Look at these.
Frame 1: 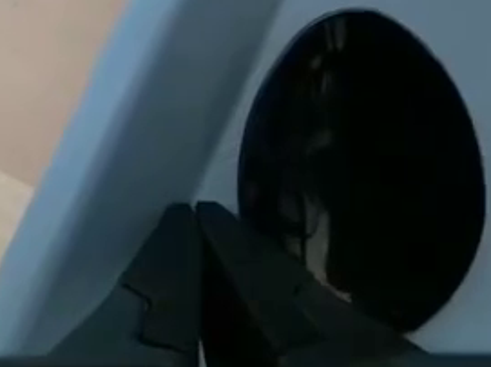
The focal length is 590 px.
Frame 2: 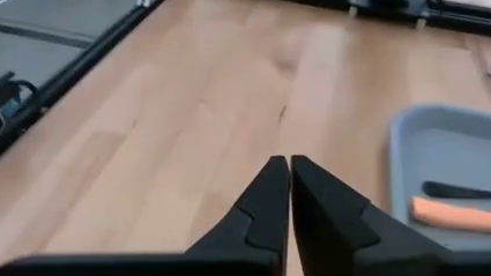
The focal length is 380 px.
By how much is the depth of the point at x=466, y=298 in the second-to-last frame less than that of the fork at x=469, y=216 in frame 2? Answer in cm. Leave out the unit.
19.4
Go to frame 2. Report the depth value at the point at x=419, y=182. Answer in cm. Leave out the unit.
34.0
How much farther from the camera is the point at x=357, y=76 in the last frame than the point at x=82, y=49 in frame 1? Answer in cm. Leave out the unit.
34.5
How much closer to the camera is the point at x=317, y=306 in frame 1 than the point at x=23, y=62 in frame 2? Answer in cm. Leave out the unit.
189.3
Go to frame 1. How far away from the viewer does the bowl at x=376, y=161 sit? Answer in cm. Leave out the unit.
10.7
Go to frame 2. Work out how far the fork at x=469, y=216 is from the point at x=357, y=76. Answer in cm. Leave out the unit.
21.8
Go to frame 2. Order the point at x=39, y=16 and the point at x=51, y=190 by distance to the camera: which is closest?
point at x=51, y=190
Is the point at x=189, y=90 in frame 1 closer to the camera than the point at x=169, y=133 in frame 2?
yes
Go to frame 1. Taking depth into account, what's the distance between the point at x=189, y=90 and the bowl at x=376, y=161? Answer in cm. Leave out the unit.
3.5
